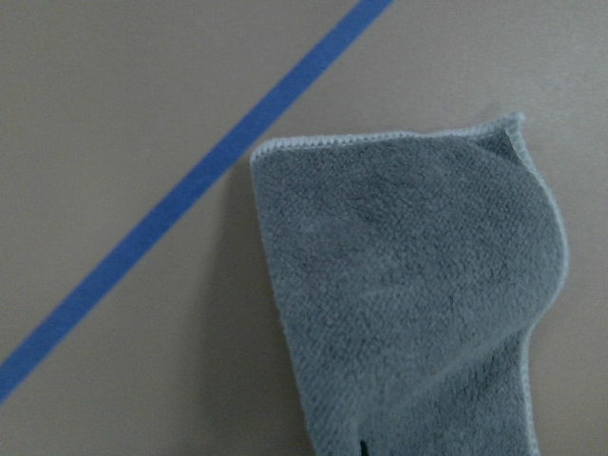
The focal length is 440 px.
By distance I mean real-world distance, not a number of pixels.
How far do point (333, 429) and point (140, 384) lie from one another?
77mm

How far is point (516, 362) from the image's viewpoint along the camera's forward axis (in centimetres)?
17.9

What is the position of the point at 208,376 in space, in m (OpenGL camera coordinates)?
(-0.038, -0.059, -0.172)

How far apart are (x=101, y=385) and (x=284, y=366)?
7.0 cm

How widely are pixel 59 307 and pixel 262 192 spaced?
0.291 ft

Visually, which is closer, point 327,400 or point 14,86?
point 327,400

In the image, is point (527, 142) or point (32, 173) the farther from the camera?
point (527, 142)

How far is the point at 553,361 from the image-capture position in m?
0.189

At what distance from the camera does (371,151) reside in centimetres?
17.7

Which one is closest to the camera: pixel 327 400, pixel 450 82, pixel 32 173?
pixel 327 400

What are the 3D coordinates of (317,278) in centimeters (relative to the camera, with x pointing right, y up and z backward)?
(0.4, -1.8, -15.4)

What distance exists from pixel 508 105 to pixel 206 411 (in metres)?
0.180

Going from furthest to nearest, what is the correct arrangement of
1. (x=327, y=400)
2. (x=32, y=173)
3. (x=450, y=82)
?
(x=450, y=82) → (x=32, y=173) → (x=327, y=400)

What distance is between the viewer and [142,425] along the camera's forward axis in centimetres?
16.8

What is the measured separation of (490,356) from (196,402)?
11.7cm

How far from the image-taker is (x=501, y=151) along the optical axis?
187mm

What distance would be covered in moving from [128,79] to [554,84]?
0.598 feet

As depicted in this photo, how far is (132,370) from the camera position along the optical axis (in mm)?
169

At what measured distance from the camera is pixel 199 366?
171 millimetres

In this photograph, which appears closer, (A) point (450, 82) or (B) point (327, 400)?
(B) point (327, 400)

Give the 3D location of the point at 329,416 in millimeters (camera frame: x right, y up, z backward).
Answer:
(8, -64, -147)

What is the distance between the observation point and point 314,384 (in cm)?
14.8

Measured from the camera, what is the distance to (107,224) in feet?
0.559
